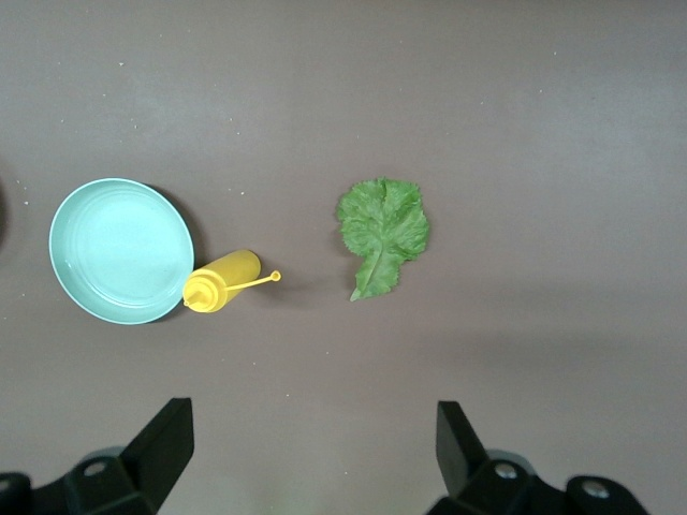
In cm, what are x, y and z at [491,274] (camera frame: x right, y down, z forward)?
(19.4, 2.0, 55.7)

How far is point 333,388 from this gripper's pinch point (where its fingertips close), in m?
0.454

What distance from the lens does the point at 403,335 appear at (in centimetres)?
57.9

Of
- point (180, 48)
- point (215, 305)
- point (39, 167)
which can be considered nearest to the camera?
point (215, 305)

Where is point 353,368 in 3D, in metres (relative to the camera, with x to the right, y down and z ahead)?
(0.010, 0.155, 0.592)

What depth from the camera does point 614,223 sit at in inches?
21.14

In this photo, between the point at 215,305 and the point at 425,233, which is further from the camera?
the point at 425,233

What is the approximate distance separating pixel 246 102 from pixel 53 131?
26.8 cm

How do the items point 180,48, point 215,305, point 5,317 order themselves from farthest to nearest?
1. point 5,317
2. point 180,48
3. point 215,305

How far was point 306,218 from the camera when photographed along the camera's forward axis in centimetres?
55.6

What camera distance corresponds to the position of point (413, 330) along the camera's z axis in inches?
22.71

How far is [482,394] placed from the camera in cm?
58.8

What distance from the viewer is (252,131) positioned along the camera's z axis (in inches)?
21.22

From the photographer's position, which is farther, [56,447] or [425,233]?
[56,447]

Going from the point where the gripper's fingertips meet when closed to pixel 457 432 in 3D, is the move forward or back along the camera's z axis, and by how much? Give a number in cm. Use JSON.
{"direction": "back", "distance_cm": 4.0}

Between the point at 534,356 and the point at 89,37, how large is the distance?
727 millimetres

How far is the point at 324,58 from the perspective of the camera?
51.9 cm

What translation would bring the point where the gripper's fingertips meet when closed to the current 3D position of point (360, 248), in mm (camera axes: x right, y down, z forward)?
(28, -74, 371)

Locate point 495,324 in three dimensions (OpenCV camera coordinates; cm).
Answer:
(20.4, 8.9, 56.9)

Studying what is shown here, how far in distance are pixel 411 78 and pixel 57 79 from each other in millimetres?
462

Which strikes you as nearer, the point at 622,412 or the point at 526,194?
the point at 526,194

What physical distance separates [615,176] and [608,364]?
25.6cm

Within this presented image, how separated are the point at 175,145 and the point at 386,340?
389mm

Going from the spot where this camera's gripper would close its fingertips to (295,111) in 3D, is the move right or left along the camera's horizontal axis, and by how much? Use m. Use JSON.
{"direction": "left", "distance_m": 0.054}

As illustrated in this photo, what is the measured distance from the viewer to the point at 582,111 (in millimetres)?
514

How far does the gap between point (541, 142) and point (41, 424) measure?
831mm

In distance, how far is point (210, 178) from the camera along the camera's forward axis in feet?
1.813
